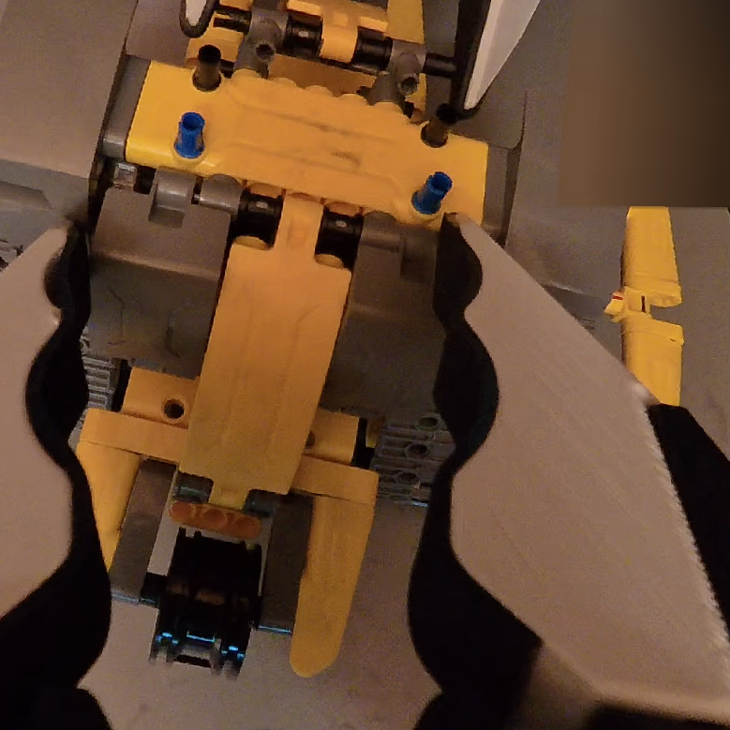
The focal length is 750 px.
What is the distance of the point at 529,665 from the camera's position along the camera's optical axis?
7.0cm

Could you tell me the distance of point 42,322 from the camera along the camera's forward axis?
0.10 meters

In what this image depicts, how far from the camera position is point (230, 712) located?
0.23 m

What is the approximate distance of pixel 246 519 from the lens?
170 mm

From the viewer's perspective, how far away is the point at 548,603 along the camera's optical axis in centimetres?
7.3

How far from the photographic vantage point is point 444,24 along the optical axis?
318mm

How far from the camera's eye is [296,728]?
231 mm

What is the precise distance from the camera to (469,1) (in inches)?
6.50

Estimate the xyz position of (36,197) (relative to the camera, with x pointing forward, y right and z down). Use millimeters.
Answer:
(140, -66, -34)

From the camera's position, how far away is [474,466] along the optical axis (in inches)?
3.39

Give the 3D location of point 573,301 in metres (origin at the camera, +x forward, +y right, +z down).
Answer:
(0.159, 0.041, -0.014)
